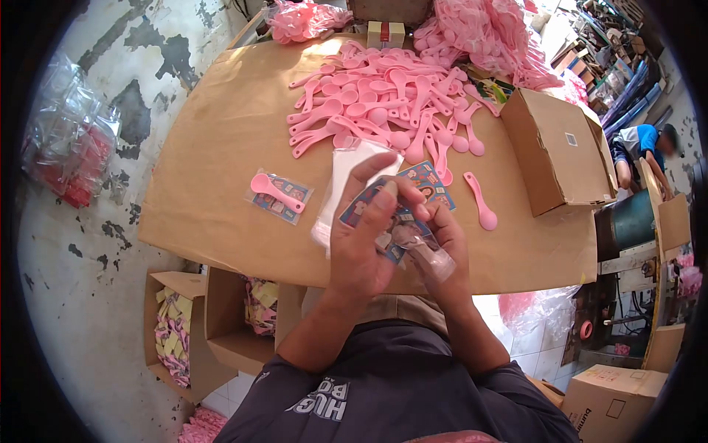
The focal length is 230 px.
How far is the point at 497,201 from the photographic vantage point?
0.364m

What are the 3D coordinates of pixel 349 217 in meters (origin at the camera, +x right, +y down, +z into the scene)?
(-0.013, 0.002, 0.224)

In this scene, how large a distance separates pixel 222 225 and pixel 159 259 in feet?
3.287

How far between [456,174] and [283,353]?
1.404 ft

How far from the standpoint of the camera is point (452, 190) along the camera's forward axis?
0.379 meters

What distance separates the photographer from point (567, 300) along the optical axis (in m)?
1.034

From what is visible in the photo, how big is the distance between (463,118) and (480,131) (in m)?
0.048

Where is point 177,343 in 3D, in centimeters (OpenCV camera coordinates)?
(-95.9, 66.0, 73.0)

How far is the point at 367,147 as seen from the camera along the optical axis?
36.5 centimetres

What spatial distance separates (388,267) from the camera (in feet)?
0.808

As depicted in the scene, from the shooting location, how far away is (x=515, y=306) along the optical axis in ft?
1.684

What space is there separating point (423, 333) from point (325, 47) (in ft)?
2.403

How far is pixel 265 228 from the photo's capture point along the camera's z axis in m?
0.362

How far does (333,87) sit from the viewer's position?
41.9 cm

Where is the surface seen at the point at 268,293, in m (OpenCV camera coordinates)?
(-0.419, 0.346, 0.908)

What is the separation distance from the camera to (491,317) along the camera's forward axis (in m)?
1.085

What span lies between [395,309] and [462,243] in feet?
0.936

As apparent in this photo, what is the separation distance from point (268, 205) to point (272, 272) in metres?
0.115
